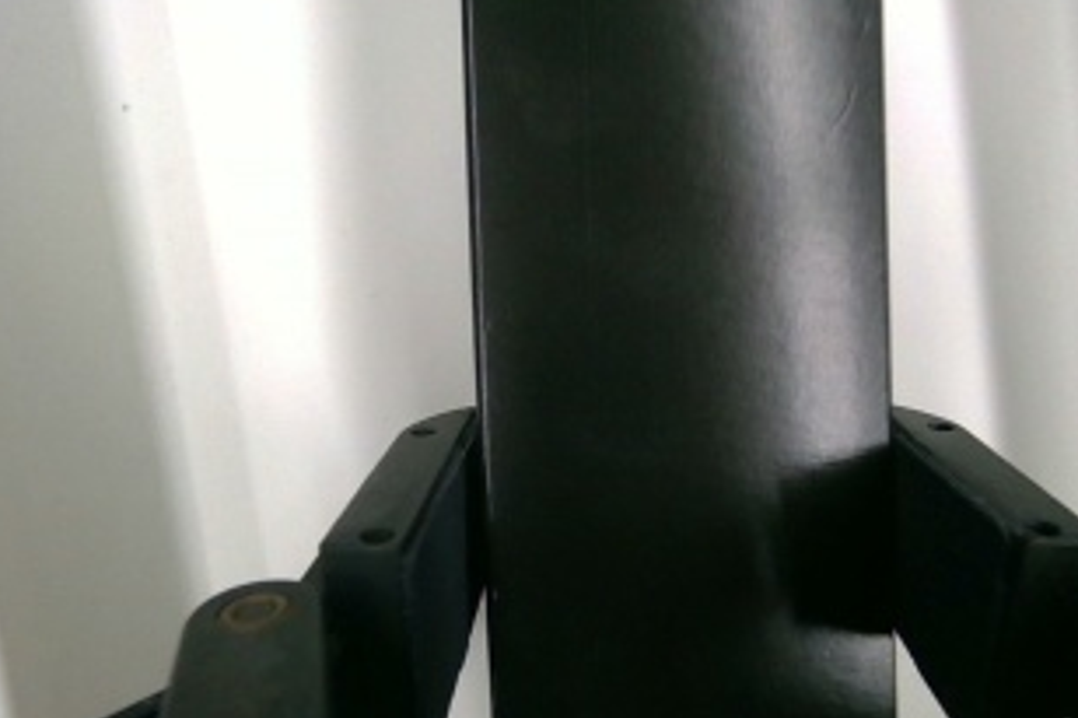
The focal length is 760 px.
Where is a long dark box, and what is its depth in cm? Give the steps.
Location: (677, 131)
Opposite edges: (480, 384), (885, 373)
Apparent span = √((885 − 480)² + (384 − 373)²) = 405 px
True span ≈ 4.6 cm
Depth = focal length × true span ÷ apparent span = 760 × 4.6 ÷ 405 = 8.6 cm
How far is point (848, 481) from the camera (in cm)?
8.6
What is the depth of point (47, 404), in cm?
11.5
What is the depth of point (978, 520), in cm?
7.3
